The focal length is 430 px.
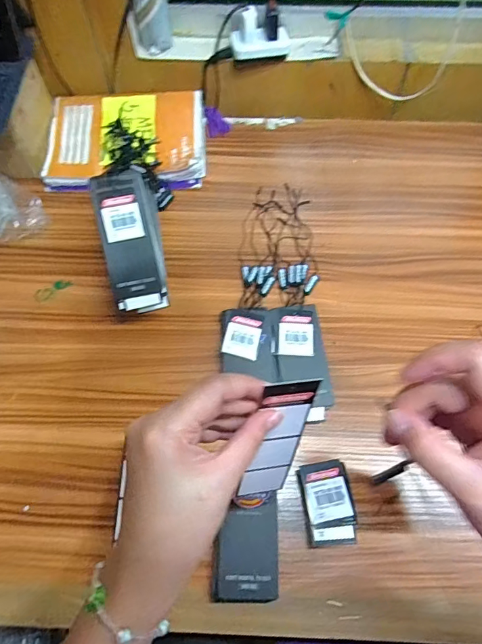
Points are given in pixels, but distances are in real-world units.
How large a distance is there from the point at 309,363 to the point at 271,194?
23.7 centimetres

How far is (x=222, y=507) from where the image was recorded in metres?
0.231

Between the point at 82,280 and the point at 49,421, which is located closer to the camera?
the point at 49,421

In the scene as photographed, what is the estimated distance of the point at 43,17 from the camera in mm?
512

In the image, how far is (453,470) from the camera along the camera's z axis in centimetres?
20.9

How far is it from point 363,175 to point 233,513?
446mm

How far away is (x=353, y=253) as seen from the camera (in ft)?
1.703

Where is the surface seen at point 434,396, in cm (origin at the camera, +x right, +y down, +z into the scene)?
(10.2, 3.9, 22.5)

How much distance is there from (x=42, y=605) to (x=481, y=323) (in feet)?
1.672

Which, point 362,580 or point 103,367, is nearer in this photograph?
point 362,580

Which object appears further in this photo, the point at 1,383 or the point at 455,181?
the point at 455,181

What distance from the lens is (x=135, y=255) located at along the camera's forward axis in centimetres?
42.6

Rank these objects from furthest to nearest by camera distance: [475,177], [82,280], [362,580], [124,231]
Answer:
1. [475,177]
2. [82,280]
3. [124,231]
4. [362,580]

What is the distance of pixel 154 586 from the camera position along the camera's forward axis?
21.7 cm

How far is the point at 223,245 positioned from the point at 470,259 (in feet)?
0.982

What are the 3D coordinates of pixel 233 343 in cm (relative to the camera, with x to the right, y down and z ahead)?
(-0.7, 2.2, 44.5)

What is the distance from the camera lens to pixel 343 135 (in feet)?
1.978

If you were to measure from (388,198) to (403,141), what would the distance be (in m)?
0.103

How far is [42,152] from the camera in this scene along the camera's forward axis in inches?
22.16

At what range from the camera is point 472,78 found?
1.873ft

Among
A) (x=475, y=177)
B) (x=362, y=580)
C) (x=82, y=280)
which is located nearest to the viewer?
(x=362, y=580)

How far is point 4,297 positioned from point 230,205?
289mm

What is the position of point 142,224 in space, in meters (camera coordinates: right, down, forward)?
(-0.098, -0.097, 0.425)
